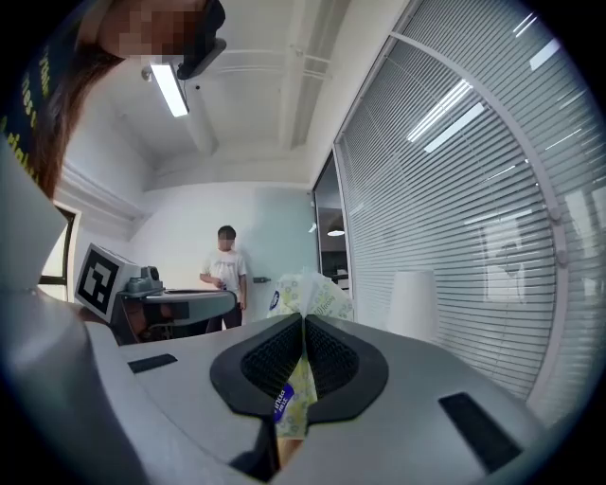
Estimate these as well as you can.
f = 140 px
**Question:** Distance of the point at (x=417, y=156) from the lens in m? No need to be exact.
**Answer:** about 0.47 m

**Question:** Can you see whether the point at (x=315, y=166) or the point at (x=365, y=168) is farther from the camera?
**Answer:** the point at (x=315, y=166)

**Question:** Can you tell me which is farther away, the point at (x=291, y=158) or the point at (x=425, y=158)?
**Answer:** the point at (x=291, y=158)

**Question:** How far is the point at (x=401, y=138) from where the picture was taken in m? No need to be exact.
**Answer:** about 0.53 m

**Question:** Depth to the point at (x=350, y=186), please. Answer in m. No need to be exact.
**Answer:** about 1.06 m

